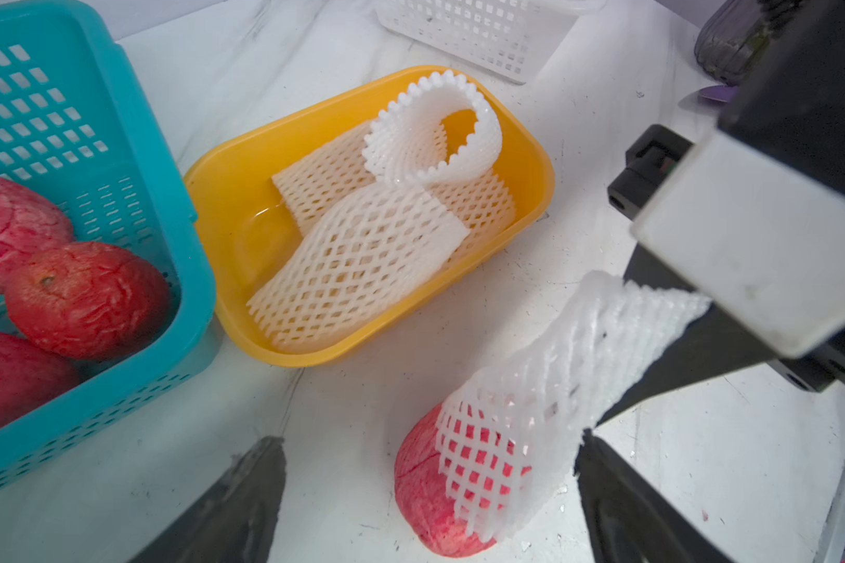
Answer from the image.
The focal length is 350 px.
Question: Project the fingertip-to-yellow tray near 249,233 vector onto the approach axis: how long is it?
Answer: ~0.196 metres

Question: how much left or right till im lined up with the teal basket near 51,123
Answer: left 0.285 metres

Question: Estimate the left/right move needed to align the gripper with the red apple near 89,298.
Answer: left 0.193 metres

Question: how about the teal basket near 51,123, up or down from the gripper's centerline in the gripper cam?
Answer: up

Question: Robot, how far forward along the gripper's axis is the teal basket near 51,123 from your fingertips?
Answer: ~0.211 metres

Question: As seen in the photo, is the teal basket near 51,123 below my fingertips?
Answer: no

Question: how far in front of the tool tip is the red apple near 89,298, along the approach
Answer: ~0.102 metres

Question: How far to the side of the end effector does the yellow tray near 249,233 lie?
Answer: left 0.149 metres

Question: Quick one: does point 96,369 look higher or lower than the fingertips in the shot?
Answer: higher

